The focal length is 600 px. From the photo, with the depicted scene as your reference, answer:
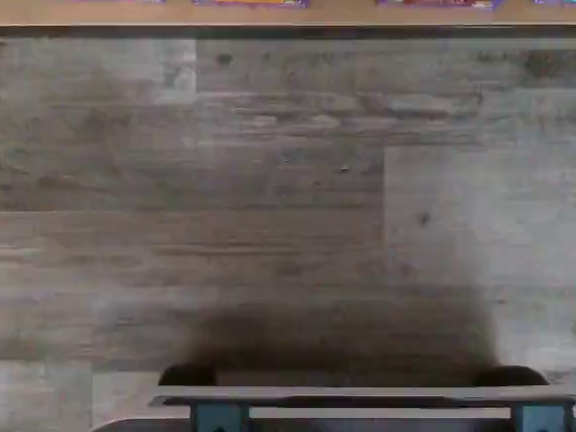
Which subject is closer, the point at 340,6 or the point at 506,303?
the point at 340,6

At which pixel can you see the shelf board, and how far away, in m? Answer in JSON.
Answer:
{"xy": [337, 14], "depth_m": 0.721}

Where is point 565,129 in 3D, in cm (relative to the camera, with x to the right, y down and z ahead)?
(35.9, -11.2, 78.3)

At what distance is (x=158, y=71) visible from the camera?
794 millimetres

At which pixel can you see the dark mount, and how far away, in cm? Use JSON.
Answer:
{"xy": [221, 422], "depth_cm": 48.1}

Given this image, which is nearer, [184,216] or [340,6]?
[340,6]

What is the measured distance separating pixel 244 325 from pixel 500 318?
0.334 meters

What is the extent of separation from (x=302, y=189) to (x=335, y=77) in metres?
0.152

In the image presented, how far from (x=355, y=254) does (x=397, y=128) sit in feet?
0.573

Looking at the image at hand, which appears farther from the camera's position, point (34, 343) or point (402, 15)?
point (34, 343)

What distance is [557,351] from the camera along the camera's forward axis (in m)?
0.784

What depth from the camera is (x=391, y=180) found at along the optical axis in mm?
788

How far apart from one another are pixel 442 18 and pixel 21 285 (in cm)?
63.5

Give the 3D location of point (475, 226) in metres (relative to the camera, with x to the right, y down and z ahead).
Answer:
(0.245, 0.014, 0.786)

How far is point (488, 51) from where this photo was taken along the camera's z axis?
78.6cm

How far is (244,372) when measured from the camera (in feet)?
2.601

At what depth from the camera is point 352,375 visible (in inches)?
31.10

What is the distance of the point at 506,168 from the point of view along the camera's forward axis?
0.785m

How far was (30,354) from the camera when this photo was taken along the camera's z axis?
2.621 ft
